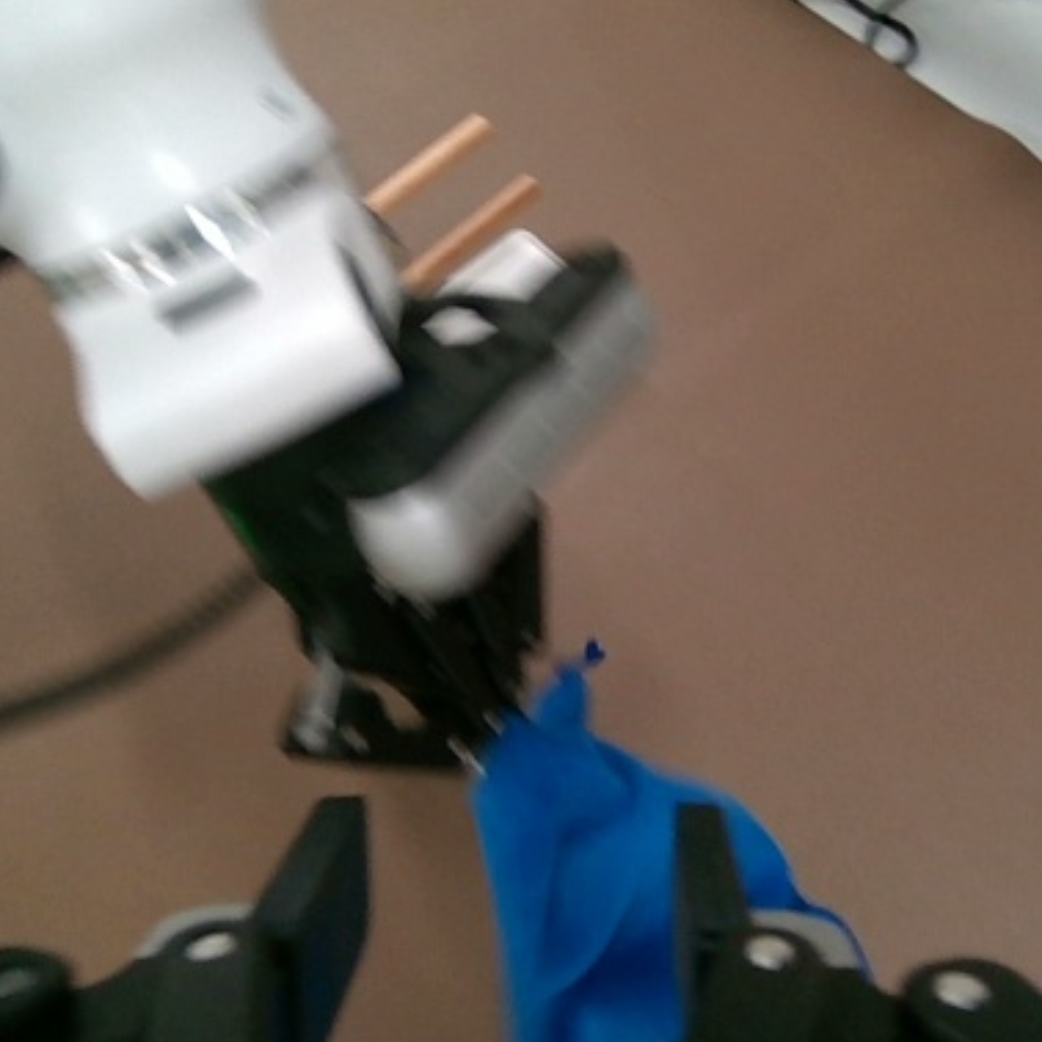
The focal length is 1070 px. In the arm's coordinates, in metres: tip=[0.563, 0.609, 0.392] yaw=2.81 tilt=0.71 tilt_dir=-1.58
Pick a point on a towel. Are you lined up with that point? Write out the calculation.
Towel: at (591, 905)
Spot straight below the gripper: (796, 1029)
Offset right in the image: about -0.021 m
Offset up in the image: about 0.012 m
Image right, in the arm's axes = (cos(yaw), sin(yaw)) = (cos(2.81), sin(2.81)) = (-0.946, 0.326)
Image up, in the arm's axes = (-sin(yaw), cos(yaw)) = (-0.326, -0.946)
Move = offset right * image right + offset up * image up = -0.021 * (-0.946, 0.326) + 0.012 * (-0.326, -0.946) = (0.016, -0.018) m
Goal = tip + move = (0.563, 0.609) + (0.016, -0.018) = (0.579, 0.591) m
Length of the move = sqrt(0.016^2 + (-0.018)^2) = 0.024 m
Lined up (within 0.02 m)? 0.024 >= 0.02, so no
